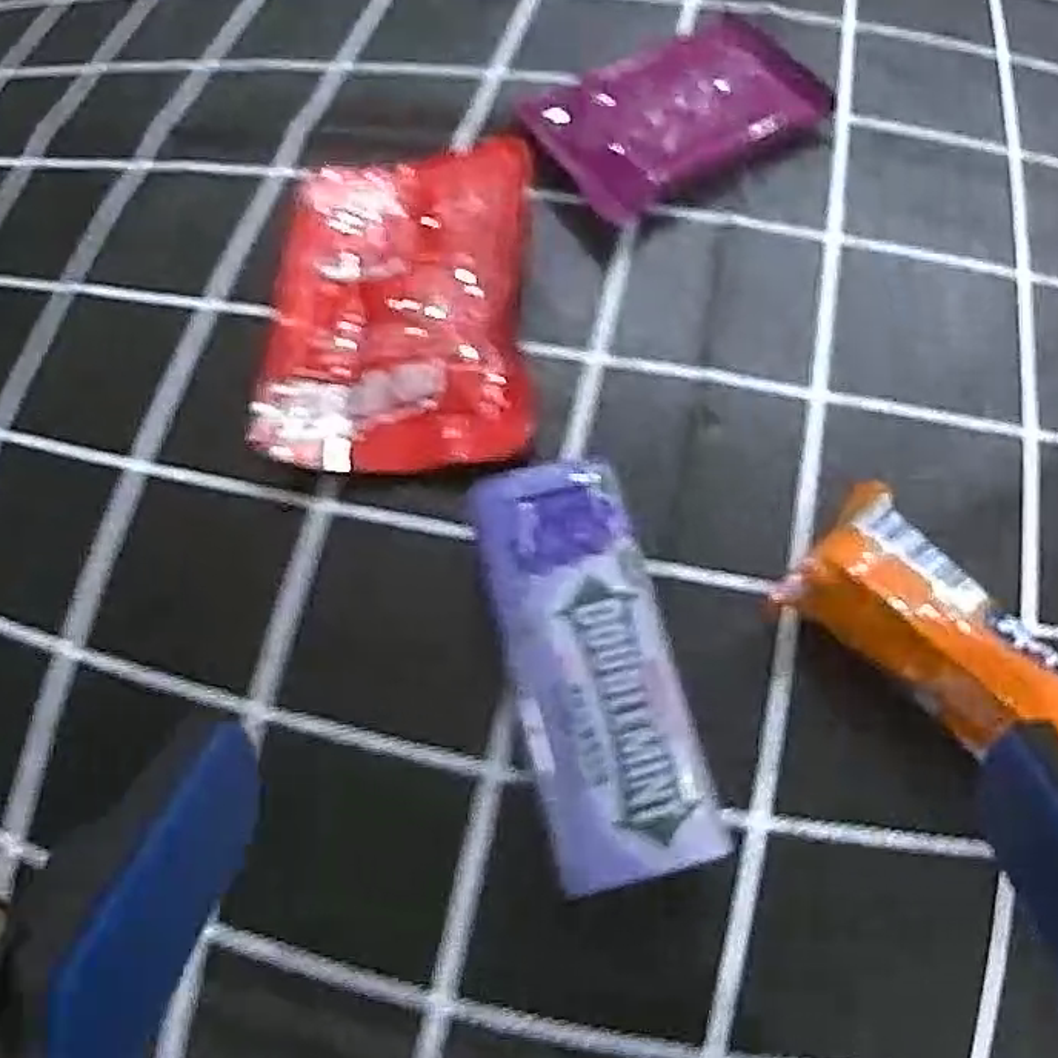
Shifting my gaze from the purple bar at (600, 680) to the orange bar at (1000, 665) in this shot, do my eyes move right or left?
right
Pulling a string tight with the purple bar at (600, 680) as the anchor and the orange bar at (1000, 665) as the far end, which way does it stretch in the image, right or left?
right
